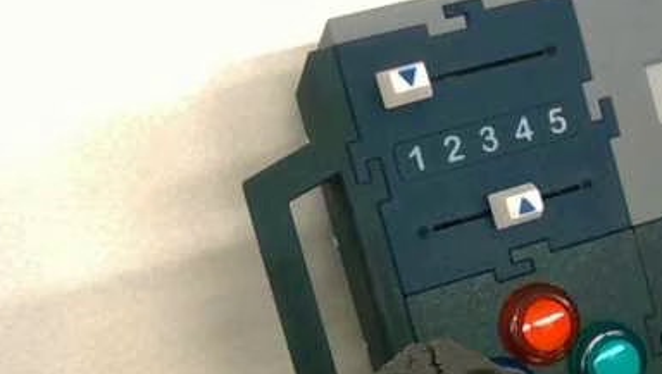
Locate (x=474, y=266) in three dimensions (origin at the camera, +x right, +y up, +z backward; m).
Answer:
(0.056, -0.031, -0.287)

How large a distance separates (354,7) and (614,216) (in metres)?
0.165

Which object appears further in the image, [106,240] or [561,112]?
[106,240]

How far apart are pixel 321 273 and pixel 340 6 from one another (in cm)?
13.2

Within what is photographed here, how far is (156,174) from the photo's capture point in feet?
1.182

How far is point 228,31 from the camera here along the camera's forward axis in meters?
0.370

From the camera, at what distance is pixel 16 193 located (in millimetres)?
353

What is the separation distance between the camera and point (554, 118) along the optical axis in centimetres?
29.7

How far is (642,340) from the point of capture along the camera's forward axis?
28.8 cm

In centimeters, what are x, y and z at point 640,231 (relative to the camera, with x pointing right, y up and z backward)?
(12.6, -1.8, -29.6)

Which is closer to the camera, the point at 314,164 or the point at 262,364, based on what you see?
the point at 314,164

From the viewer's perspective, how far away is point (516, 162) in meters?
0.294

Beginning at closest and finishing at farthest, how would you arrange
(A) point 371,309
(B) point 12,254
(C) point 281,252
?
(C) point 281,252 < (A) point 371,309 < (B) point 12,254

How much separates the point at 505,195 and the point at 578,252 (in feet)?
0.135

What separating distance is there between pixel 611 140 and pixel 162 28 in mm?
212

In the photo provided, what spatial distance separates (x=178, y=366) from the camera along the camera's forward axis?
354mm

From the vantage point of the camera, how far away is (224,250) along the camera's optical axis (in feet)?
1.184

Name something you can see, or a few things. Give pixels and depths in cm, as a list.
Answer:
- teal button [605, 366]: 28.1 cm
- red button [540, 323]: 28.2 cm
